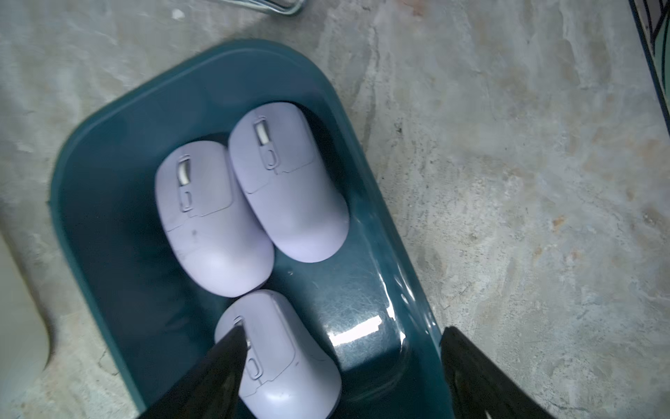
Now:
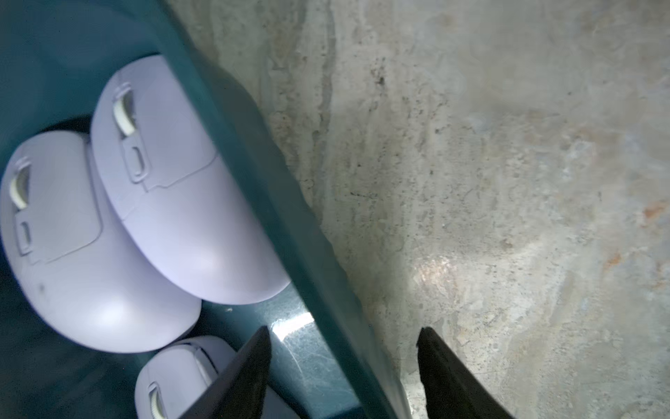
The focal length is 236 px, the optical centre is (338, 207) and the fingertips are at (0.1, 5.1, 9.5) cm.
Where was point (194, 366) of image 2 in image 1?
[271, 305]
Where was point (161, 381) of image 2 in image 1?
[245, 315]
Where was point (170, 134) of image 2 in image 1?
[290, 145]
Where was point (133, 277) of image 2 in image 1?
[242, 236]
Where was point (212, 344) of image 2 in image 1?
[278, 295]
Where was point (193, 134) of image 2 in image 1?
[303, 145]
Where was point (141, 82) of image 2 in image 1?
[273, 115]
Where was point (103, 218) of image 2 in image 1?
[234, 193]
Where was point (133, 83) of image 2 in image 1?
[266, 116]
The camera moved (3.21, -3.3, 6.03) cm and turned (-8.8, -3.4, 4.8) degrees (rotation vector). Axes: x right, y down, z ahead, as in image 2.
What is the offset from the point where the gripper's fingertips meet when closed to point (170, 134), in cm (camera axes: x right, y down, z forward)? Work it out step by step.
In image 1: (290, 145)
Lens distortion: small
Corrected for the turn = (290, 145) rotated by (8.8, 3.4, -4.8) degrees = (296, 109)
Parallax in x = 296 - 170 = 126 px
Pixels from centre = 296 - 338 = -42 px
Depth = (focal length * move right - pixels from centre * move ahead) / parallax = (236 * 3.21 - (-42) * 6.03) / 126 = (757.56 - (-253.26)) / 126 = 1010.82 / 126 = 8.0 cm
Right of the camera ~ -5.8 cm
Down from the camera ~ -2.3 cm
Offset = (right, down, depth) - fingertips = (-5.8, -2.3, 8.0) - (0.1, 5.1, 9.5) = (-5.9, -7.4, -1.5) cm
Would the fingertips close on that exact spot? no
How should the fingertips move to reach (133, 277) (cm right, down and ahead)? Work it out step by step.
In image 1: (242, 236)
Lens distortion: small
Corrected for the turn = (242, 236) rotated by (8.8, 3.4, -4.8) degrees = (260, 207)
Parallax in x = 260 - 133 = 127 px
Pixels from centre = 260 - 338 = -78 px
Depth = (focal length * move right - pixels from centre * move ahead) / parallax = (236 * 3.21 - (-78) * 6.03) / 127 = (757.56 - (-470.34)) / 127 = 1227.9 / 127 = 9.7 cm
Right of the camera ~ -8.5 cm
Down from the camera ~ 2.7 cm
Offset = (right, down, depth) - fingertips = (-8.5, 2.7, 9.7) - (0.1, 5.1, 9.5) = (-8.6, -2.4, 0.2) cm
Would the fingertips close on that exact spot? no
